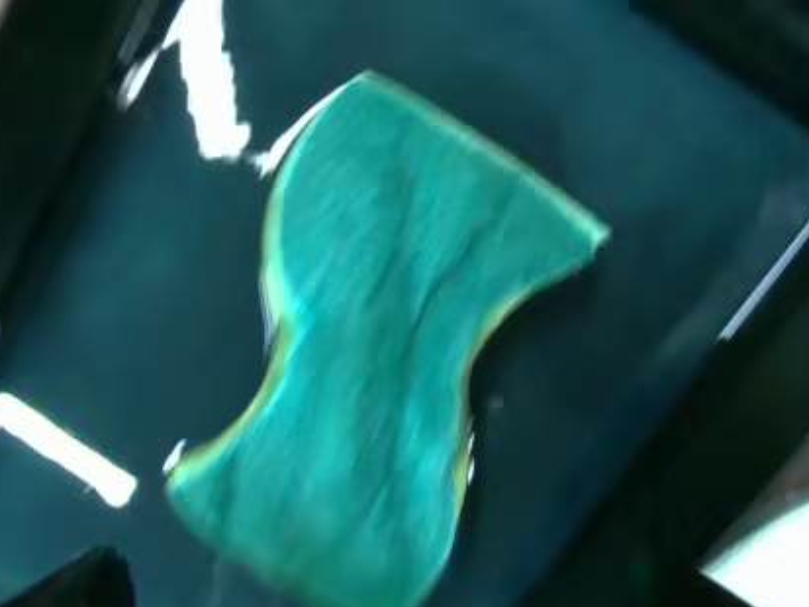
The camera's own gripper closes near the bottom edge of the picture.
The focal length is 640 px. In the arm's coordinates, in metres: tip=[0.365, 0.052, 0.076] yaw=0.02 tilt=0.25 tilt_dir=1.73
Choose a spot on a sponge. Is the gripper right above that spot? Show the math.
Sponge: pixel (379, 335)
Going straight down, the gripper lands at: (383, 452)
Offset right in the picture ≈ 0.000 m
Offset up in the picture ≈ 0.027 m
Picture right, in the arm's axes = (cos(yaw), sin(yaw)) = (cos(0.02), sin(0.02)) = (1.000, 0.020)
Picture up, in the arm's axes = (-sin(yaw), cos(yaw)) = (-0.020, 1.000)
Move = offset right * picture right + offset up * picture up = 0.000 * (1.000, 0.020) + 0.027 * (-0.020, 1.000) = (-0.001, 0.027) m
Goal = tip + move = (0.365, 0.052) + (-0.001, 0.027) = (0.364, 0.079) m
Distance to move = sqrt((-0.001)^2 + 0.027^2) = 0.027 m
Lined up (within 0.02 m)? 0.027 >= 0.02, so no
